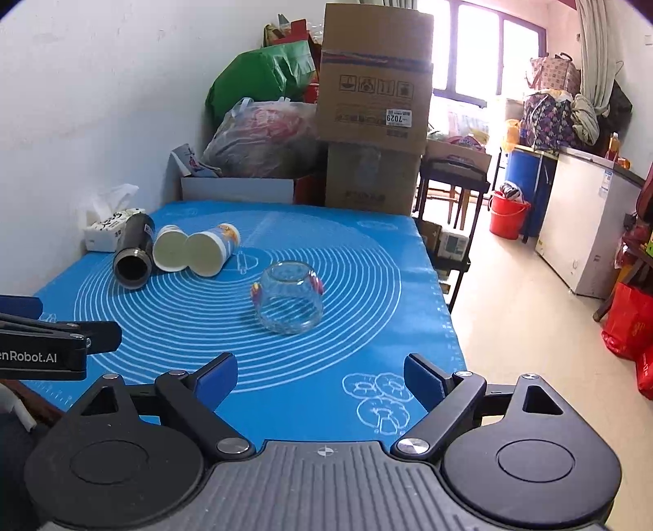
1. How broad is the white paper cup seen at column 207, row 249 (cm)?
6.1 centimetres
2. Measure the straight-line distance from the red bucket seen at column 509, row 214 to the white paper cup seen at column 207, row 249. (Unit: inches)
89.5 inches
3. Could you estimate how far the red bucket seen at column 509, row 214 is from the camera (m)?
1.993 metres
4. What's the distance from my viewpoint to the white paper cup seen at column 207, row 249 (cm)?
43.1 centimetres
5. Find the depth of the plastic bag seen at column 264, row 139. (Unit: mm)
787 millimetres
